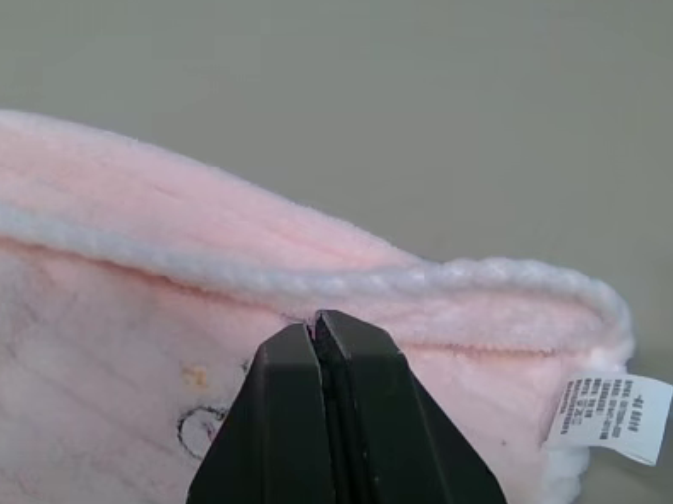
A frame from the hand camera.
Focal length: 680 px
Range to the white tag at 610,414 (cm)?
About 17.7 cm.
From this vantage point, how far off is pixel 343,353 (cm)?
Roughly 7.8 cm from the viewpoint.
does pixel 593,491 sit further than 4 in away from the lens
yep
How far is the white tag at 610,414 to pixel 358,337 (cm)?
Roughly 11.9 cm in a straight line.
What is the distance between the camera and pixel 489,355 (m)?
Depth: 0.191 m.
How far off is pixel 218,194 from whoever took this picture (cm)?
It's roughly 21.4 cm from the lens.
